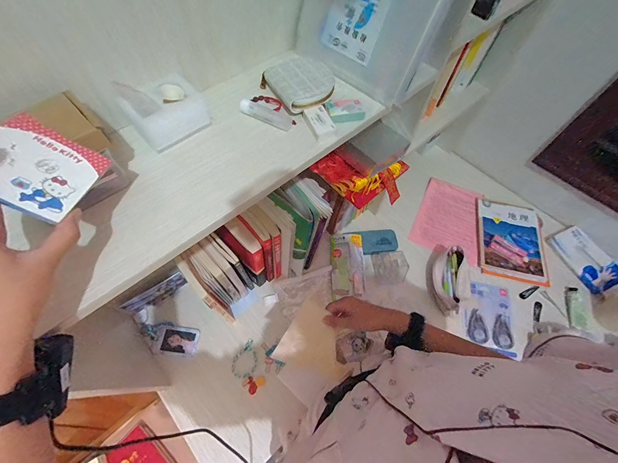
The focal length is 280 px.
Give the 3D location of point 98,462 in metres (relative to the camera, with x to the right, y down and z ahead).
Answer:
(-0.569, 0.624, 0.757)

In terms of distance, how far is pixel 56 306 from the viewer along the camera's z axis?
11.03 inches

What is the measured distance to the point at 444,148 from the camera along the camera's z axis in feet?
3.34

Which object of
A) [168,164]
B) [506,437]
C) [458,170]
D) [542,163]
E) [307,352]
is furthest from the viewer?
[458,170]

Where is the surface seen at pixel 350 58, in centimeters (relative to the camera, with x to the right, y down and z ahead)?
(6.6, -27.5, 44.7)

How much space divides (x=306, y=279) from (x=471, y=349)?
17.54 inches

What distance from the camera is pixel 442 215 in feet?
2.95

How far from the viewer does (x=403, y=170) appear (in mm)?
658

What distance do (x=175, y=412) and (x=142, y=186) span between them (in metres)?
0.57

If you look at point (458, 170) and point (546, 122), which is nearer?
point (546, 122)

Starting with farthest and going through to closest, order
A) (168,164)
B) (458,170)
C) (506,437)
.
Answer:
(458,170)
(168,164)
(506,437)

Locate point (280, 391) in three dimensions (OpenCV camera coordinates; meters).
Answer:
(-0.069, 0.384, 0.670)

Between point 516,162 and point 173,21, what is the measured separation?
3.059 ft

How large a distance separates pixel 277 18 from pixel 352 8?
126 mm

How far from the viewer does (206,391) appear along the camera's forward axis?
67.2 cm

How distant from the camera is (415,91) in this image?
1.706ft

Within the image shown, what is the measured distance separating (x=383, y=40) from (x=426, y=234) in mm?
614

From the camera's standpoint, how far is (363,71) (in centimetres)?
44.3

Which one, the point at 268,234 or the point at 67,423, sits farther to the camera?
the point at 67,423

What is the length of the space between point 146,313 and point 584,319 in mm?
1169

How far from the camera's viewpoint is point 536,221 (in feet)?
2.90

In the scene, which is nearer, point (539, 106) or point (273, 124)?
point (273, 124)

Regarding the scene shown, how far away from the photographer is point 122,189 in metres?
0.36
